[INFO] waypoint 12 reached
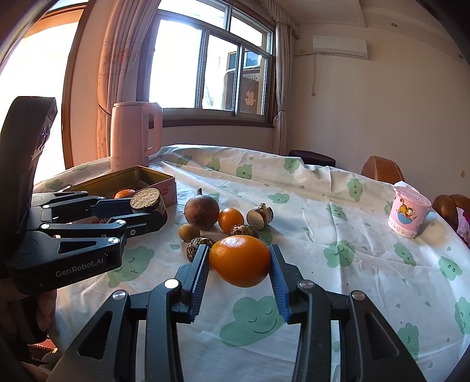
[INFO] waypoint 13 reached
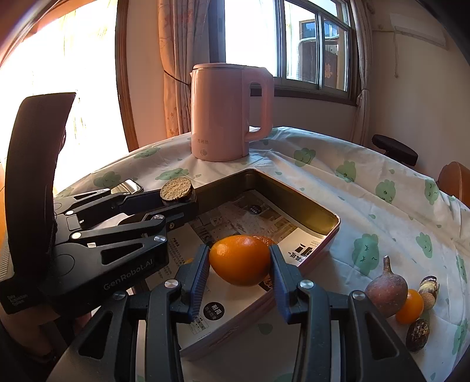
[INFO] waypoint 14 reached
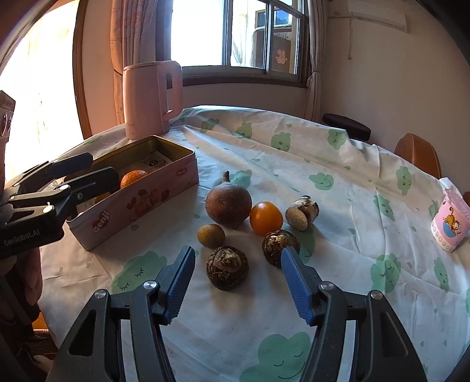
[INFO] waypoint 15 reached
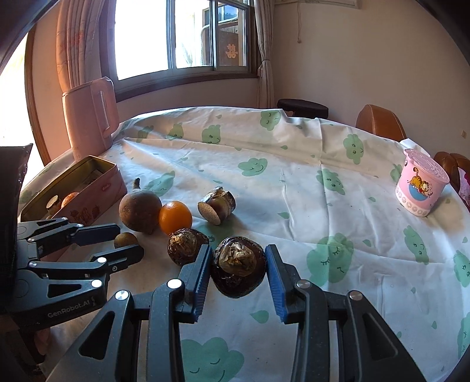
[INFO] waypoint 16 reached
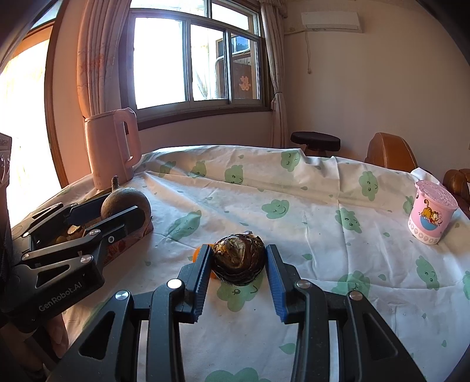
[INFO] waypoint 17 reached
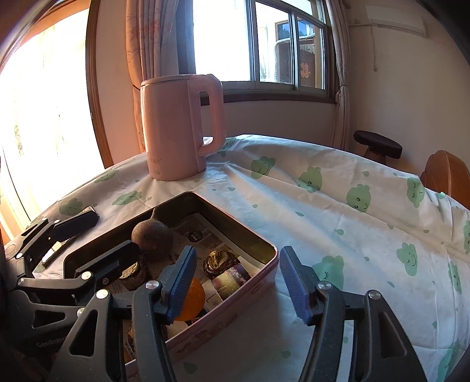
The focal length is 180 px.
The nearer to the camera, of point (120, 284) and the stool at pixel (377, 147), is point (120, 284).
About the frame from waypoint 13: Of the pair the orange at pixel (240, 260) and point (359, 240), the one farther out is point (359, 240).
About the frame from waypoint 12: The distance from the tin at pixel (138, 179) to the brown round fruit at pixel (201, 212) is 24.9 cm.
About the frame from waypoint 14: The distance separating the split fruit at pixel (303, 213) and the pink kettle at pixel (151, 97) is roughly 44.6 cm.
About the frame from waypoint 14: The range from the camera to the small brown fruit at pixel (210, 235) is 16.7 cm.
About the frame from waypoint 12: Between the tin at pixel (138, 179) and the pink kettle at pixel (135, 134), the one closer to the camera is the tin.
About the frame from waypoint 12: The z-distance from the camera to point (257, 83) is 199.7 cm.
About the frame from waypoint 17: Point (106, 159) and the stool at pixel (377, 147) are 225.1 cm apart.
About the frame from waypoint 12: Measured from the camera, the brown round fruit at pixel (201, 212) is 23.3 cm away.
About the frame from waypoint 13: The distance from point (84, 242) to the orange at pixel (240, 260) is 9.5 cm.
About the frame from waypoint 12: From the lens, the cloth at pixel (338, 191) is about 37.9 cm away.
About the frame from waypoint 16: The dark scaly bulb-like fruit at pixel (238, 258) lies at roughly 10.4 cm from the camera.
